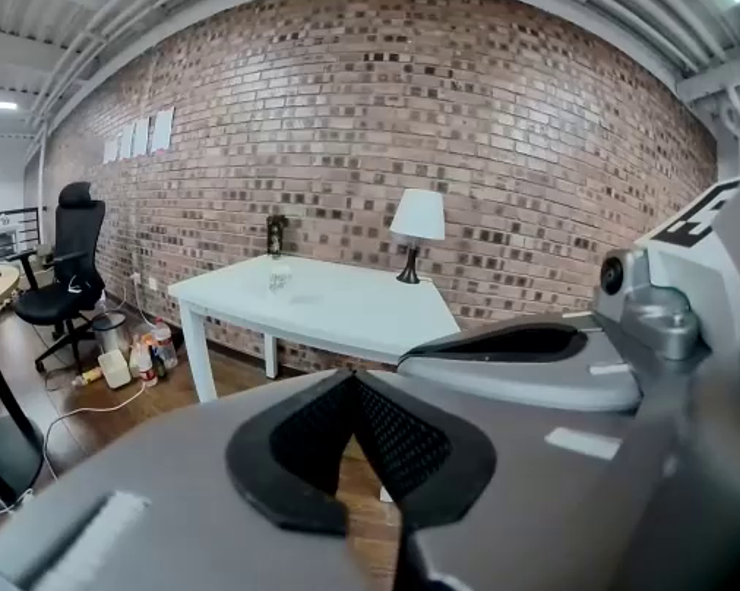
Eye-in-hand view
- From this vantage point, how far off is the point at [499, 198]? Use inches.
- 35.0in
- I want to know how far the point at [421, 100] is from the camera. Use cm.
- 76.9cm
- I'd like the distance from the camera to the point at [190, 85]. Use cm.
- 76.1cm
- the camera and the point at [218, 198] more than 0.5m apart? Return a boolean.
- True
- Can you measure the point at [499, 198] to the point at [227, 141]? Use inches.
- 57.3in
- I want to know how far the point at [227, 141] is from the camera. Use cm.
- 89.3cm
